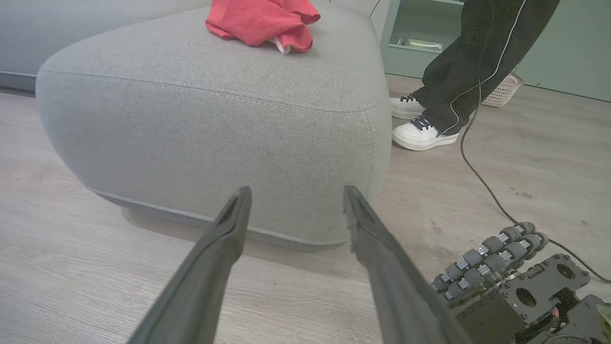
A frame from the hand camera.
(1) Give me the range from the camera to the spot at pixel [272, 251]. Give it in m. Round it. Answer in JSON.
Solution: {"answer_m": 0.49}
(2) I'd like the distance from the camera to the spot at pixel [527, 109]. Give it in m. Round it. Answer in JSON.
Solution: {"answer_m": 1.27}
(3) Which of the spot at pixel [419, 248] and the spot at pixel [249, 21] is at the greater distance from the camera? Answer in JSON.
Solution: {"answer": "spot at pixel [419, 248]"}
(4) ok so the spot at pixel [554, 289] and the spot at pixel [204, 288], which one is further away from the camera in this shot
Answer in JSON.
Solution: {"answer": "spot at pixel [554, 289]"}
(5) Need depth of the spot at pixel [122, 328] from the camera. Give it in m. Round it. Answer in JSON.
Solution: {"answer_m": 0.36}
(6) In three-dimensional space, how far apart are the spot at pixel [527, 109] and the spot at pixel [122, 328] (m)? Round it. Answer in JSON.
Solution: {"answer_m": 1.89}
